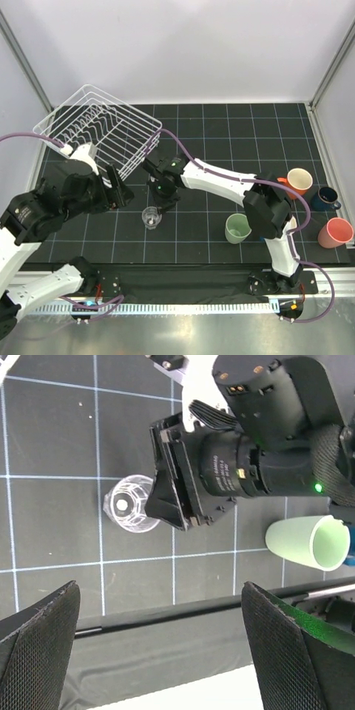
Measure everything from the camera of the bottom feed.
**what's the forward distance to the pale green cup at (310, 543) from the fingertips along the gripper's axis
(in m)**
Around 0.197 metres to go.

